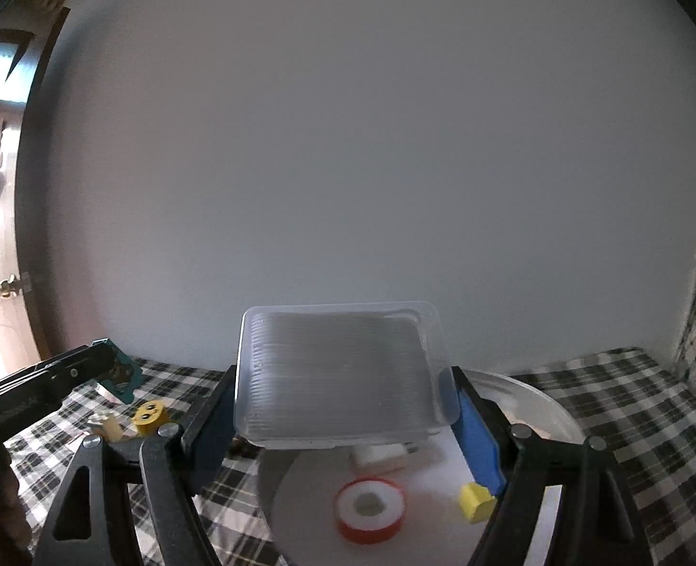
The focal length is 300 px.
Point [94, 227] or point [180, 390]: which one is farther away from the camera? Point [94, 227]
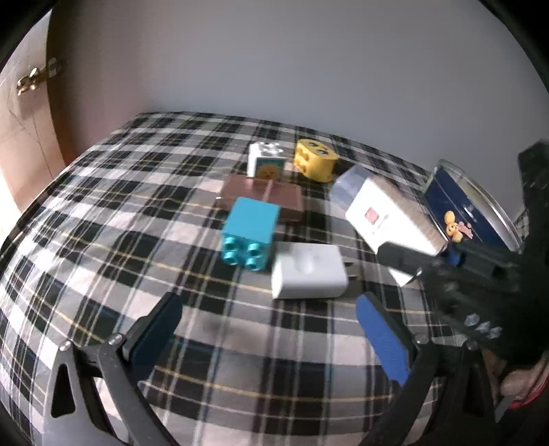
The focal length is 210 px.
Point [110, 229] or point [226, 125]: which one is farther away from the camera? Point [226, 125]
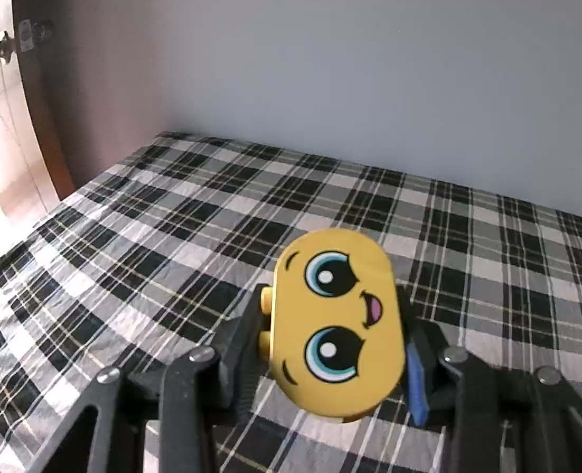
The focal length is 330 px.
Point [95, 426] or point [467, 149]: which one is farther away from the camera? Point [467, 149]
